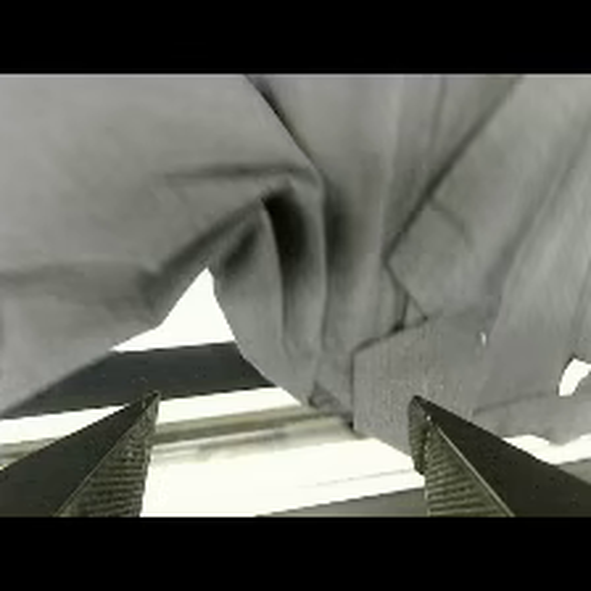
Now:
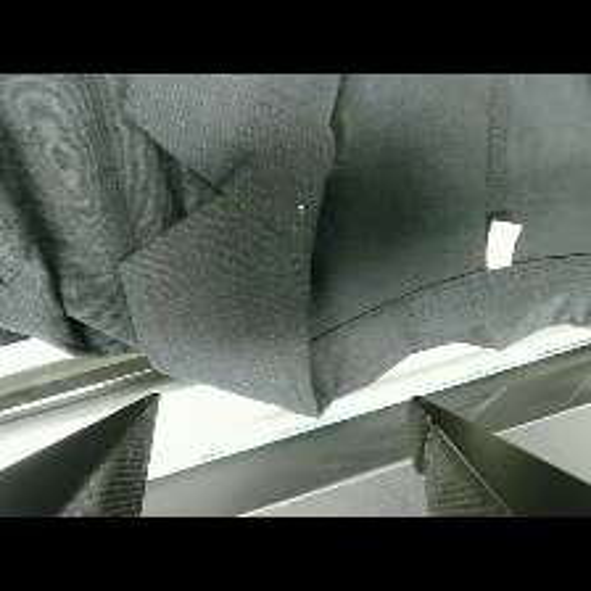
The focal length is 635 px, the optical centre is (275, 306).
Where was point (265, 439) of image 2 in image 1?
[383, 490]
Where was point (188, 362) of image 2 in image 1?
[379, 424]
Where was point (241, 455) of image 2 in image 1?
[366, 499]
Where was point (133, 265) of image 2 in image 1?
[364, 355]
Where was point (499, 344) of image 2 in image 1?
[555, 444]
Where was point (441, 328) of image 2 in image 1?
[524, 427]
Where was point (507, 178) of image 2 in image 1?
[580, 335]
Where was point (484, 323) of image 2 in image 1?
[549, 427]
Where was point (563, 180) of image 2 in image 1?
out of view
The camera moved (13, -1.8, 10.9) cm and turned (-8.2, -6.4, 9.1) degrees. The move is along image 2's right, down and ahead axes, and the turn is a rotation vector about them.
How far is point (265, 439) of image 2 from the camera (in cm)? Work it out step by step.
In image 1: (383, 490)
Lens distortion: small
With the camera's turn undone = (383, 490) rotated by (8.2, 6.4, -9.1) degrees = (474, 374)
Shift in x = 474 - 265 = 209 px
Pixels from centre = 474 - 275 = 199 px
Depth = (focal length × move right - pixels from centre × move ahead) / shift = (635 × 13 - 199 × 10.9) / 209 = (8255 - 2169.1) / 209 = 6085.9 / 209 = 29.1 cm
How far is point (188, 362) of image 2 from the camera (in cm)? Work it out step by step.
In image 1: (379, 424)
Lens distortion: small
With the camera's turn undone = (379, 424) rotated by (8.2, 6.4, -9.1) degrees = (462, 310)
Shift in x = 462 - 188 = 274 px
Pixels from centre = 462 - 275 = 187 px
Depth = (focal length × move right - pixels from centre × move ahead) / shift = (635 × 13 - 187 × 10.9) / 274 = (8255 - 2038.3) / 274 = 6216.7 / 274 = 22.7 cm
